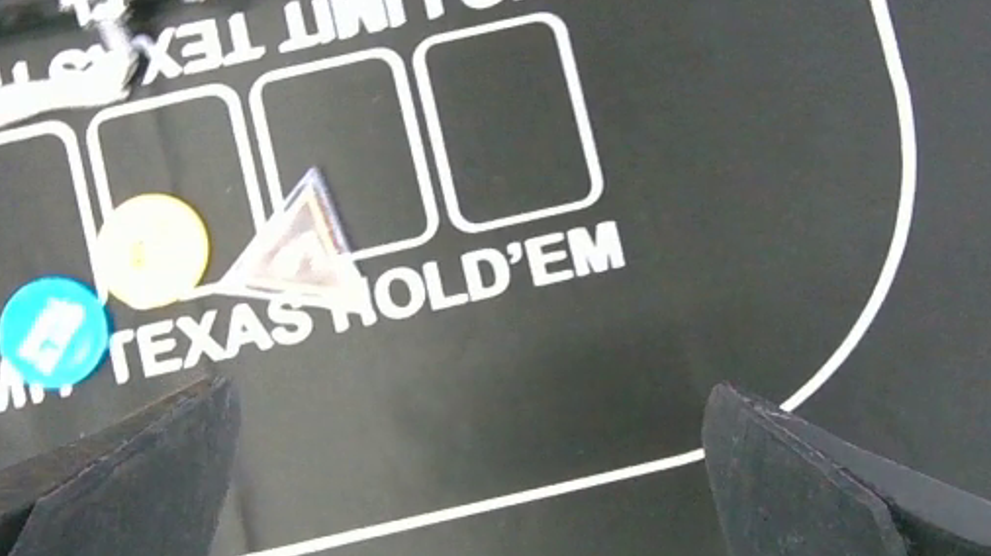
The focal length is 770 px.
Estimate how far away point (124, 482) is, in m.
0.101
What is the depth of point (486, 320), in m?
0.358
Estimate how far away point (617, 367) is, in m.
0.358
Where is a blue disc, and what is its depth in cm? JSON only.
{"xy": [51, 325], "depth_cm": 35.3}
